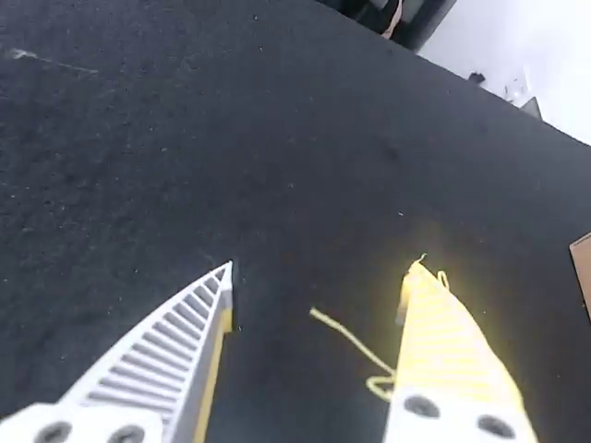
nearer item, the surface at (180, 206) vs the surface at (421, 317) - The surface at (421, 317)
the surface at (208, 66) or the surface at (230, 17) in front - The surface at (208, 66)
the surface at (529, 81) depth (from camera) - 1.405 m
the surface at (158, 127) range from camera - 0.232 m
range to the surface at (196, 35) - 0.291 m
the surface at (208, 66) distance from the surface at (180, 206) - 0.116 m
